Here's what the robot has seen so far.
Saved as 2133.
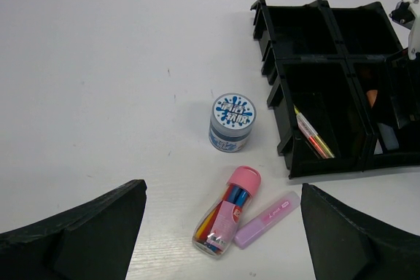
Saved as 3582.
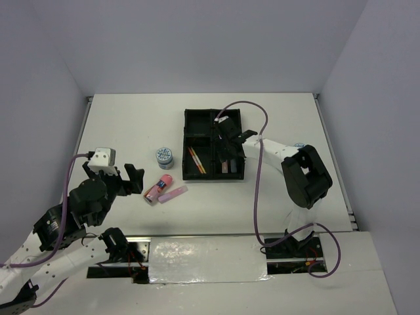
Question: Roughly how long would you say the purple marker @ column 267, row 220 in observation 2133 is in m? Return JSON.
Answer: {"estimate_m": 0.117}

